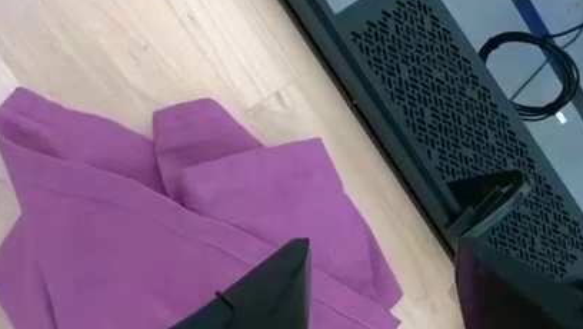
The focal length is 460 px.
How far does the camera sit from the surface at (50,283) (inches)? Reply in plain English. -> The depth is 9.0 inches.
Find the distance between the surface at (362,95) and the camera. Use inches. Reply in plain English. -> The surface at (362,95) sits about 12.1 inches away.
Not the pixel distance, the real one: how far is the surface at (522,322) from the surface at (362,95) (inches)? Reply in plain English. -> About 9.7 inches.
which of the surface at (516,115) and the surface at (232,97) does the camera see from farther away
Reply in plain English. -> The surface at (516,115), by depth.
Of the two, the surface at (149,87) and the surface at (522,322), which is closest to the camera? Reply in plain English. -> I'd say the surface at (522,322).
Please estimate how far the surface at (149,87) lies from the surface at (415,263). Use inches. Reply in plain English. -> Estimated: 8.1 inches.
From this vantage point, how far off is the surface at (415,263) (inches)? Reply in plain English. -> Somewhere near 12.3 inches.
